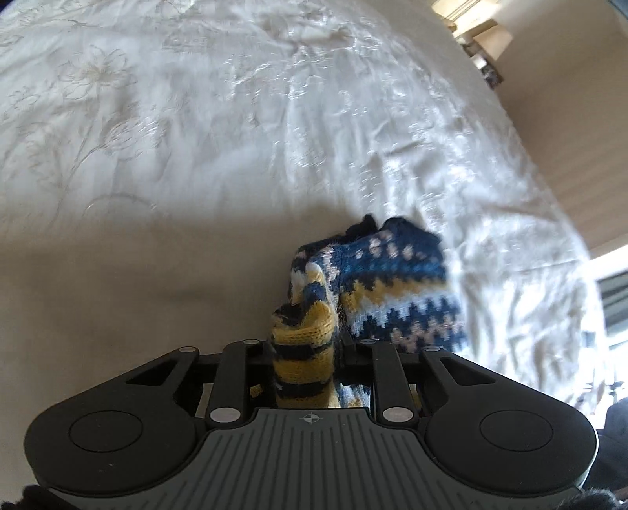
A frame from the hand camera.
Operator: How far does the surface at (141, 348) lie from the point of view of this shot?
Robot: Roughly 12.4 cm.
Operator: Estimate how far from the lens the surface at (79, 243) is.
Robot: The camera is 12.0 cm from the surface at (79, 243).
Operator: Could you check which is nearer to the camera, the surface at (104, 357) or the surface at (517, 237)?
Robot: The surface at (104, 357), it seems.
